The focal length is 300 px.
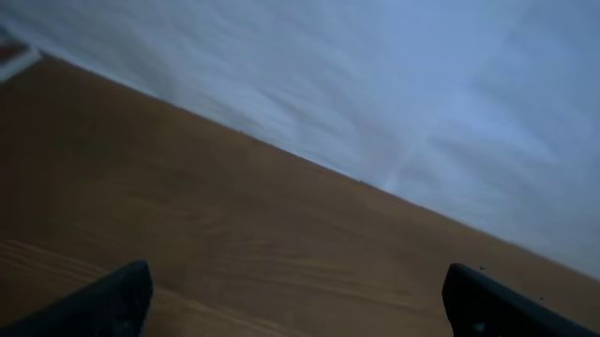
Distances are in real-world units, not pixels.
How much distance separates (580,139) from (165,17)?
0.808 metres

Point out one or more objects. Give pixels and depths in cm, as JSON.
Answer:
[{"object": "pale backdrop", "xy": [375, 75], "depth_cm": 56.1}]

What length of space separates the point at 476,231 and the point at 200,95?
0.713 metres

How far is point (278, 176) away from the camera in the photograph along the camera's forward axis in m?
0.610

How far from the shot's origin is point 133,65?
61.5 centimetres

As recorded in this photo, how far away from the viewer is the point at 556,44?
1.578 feet

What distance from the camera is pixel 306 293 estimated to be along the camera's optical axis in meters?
0.434

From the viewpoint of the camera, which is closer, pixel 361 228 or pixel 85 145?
pixel 85 145

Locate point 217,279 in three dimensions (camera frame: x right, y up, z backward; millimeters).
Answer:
(-100, -146, -402)

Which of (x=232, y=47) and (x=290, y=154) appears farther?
(x=290, y=154)

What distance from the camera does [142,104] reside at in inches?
24.49

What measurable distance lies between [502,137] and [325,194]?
36.5cm

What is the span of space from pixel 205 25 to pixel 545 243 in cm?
91.9

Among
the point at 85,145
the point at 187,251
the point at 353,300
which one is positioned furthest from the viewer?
the point at 85,145

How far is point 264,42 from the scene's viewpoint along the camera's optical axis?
55.5 centimetres

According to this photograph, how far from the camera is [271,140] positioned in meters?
0.685

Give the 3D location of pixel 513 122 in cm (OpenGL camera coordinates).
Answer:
(41.7, 8.9, -57.0)

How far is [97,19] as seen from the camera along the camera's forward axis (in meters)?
0.570
